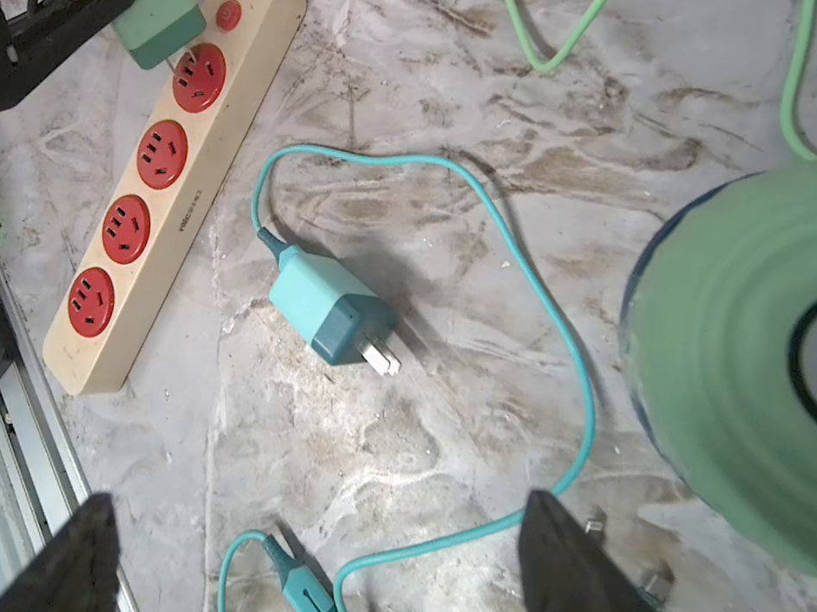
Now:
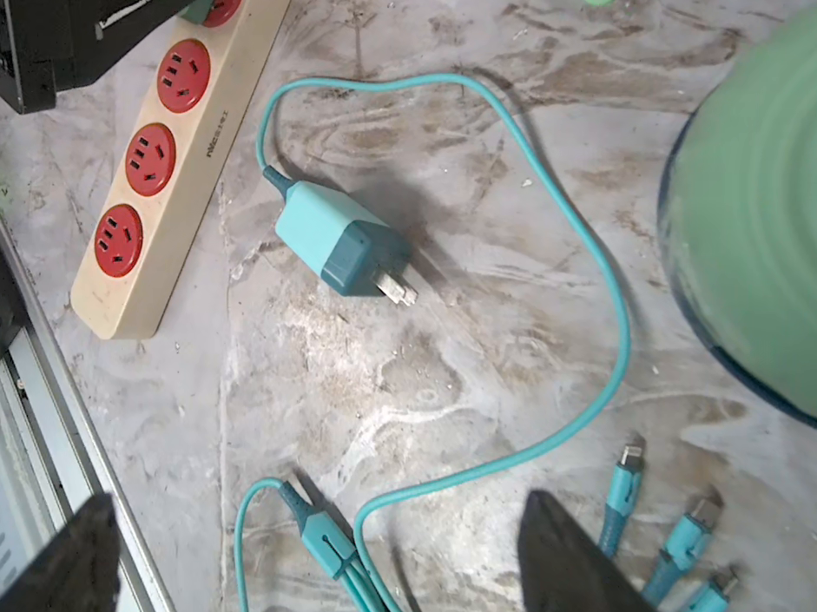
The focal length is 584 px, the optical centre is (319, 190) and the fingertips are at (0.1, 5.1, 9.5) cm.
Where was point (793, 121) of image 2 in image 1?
[732, 285]
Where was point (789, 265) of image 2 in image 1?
[719, 403]
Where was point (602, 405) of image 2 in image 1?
[570, 480]
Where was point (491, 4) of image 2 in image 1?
[478, 92]
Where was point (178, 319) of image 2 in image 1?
[166, 368]
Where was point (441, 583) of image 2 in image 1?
out of view
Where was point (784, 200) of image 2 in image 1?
[719, 351]
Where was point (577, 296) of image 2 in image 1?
[548, 375]
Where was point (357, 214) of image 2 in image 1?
[346, 286]
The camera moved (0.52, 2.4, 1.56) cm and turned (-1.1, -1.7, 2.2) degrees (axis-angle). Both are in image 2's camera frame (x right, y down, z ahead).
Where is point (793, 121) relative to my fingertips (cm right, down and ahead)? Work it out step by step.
Same point in image 1: (732, 285)
Lens distortion: small, but non-square pixels can throw off triangulation
Estimated depth ≈ 10.0 cm
Right of the camera = (x - centre x) * depth / focal length = (793 - 319) * 10.0 / 584 = 8.1 cm
Down from the camera = (y - centre y) * depth / focal length = (121 - 190) * 10.0 / 584 = -1.2 cm
From the fingertips = (right, down, depth) - fingertips = (8.1, -1.2, 10.0) - (0.1, 5.1, 9.5) = (8.0, -6.3, 0.5) cm
Between the fingers? no
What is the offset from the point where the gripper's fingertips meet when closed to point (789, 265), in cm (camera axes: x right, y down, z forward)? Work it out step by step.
Same point in image 1: (719, 403)
Lens distortion: small, but non-square pixels can throw off triangulation
Estimated depth ≈ 9.8 cm
Right of the camera = (x - centre x) * depth / focal length = (789 - 319) * 9.8 / 584 = 7.9 cm
Down from the camera = (y - centre y) * depth / focal length = (265 - 190) * 9.8 / 584 = 1.3 cm
From the fingertips = (right, down, depth) - fingertips = (7.9, 1.3, 9.8) - (0.1, 5.1, 9.5) = (7.8, -3.8, 0.3) cm
Between the fingers? no
